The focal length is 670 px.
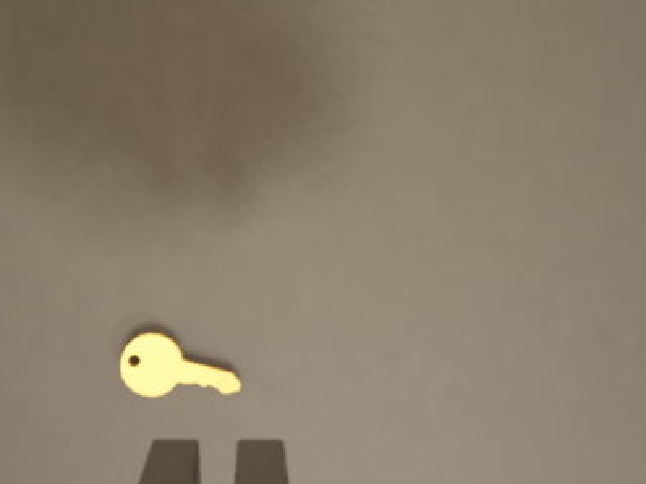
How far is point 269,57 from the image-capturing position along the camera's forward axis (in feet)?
0.673

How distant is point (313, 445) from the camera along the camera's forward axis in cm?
20.6

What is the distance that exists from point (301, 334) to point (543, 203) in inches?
3.36

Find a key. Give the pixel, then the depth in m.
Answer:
(169, 368), 0.200 m

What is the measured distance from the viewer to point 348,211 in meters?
0.207

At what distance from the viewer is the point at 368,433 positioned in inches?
8.18

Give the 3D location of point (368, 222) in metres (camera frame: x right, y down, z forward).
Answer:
(0.014, -0.006, 0.208)

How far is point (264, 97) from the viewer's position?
8.08 inches

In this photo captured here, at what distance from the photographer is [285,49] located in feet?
0.675

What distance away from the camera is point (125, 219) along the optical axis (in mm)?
202

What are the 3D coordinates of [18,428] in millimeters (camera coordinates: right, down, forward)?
(-92, 56, 200)

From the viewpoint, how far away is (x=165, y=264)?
0.666 feet
